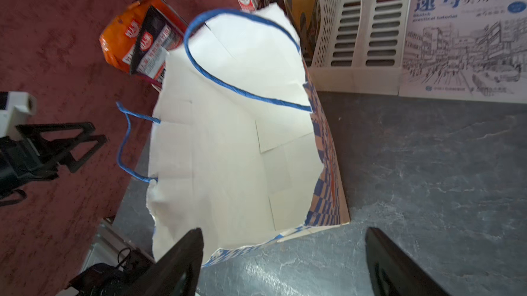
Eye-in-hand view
Operator: The bag near x=243, y=171, left or right of the fingertips, and how much?
Robot: left 75mm
Operator: How far does the TCP still need to travel forward to reach the level of the bag near x=243, y=171?
Robot: about 252mm
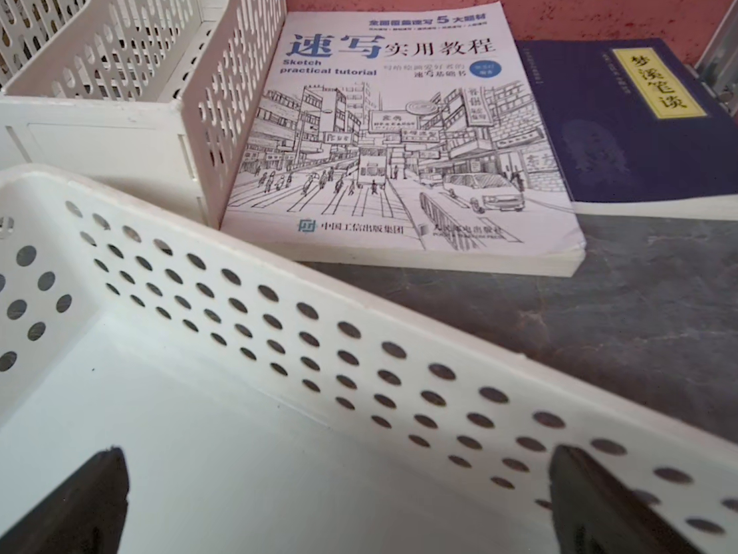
Operator: The white file organizer near x=336, y=439, left or right of the fingertips, and how much?
Robot: right 1mm
Operator: How far does the TCP still need to travel forward to reach the level of the white file organizer near x=336, y=439?
Robot: about 64mm
